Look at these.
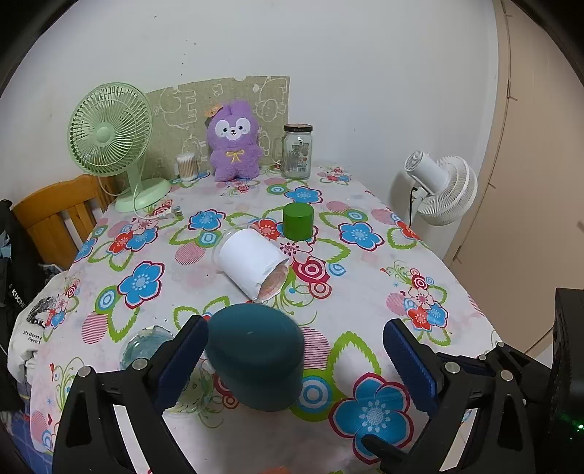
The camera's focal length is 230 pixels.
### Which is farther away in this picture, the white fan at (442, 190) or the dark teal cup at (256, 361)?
The white fan

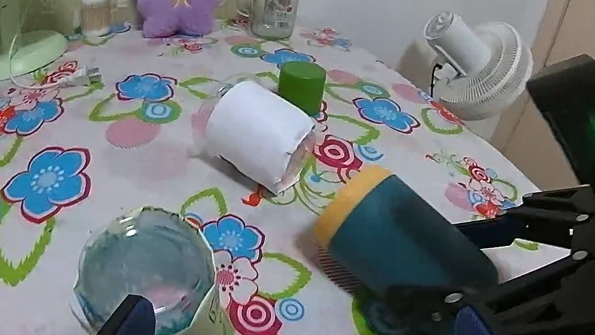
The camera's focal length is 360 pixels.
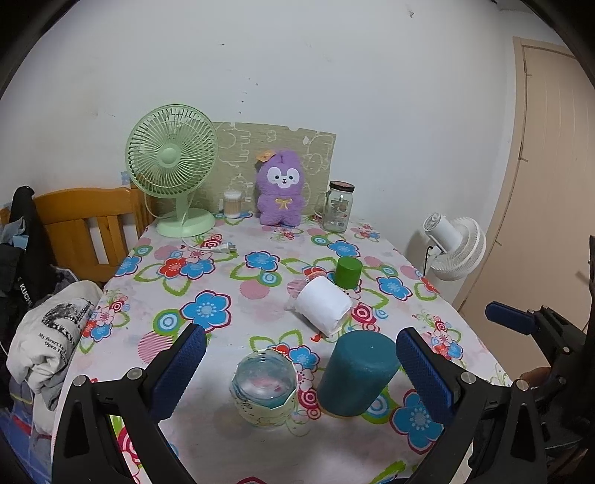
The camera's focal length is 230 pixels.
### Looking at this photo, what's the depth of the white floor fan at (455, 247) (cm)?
Approximately 74.5 centimeters

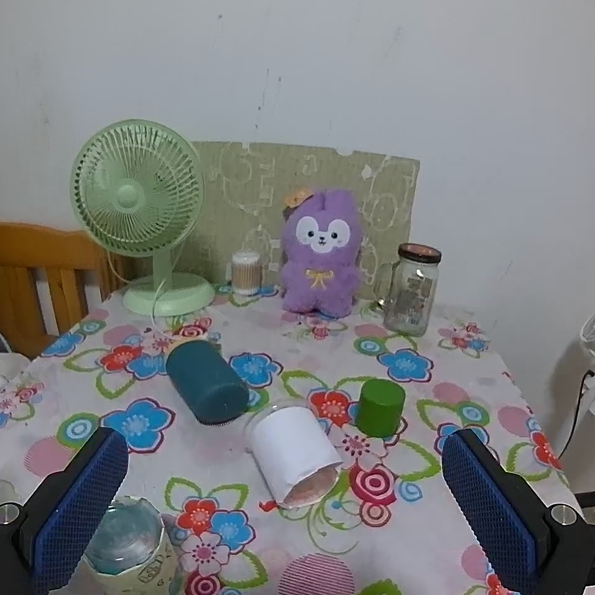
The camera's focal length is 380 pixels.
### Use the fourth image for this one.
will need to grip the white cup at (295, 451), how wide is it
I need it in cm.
Approximately 6.5 centimeters

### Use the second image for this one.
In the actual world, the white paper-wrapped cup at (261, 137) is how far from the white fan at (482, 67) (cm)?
Approximately 73.8 centimeters

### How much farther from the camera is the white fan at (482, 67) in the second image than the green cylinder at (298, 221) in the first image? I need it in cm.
41.5 centimeters

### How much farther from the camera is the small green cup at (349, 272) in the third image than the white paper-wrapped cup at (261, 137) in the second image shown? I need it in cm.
17.3 centimeters

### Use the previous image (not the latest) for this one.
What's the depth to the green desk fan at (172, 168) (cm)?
Approximately 40.1 centimeters

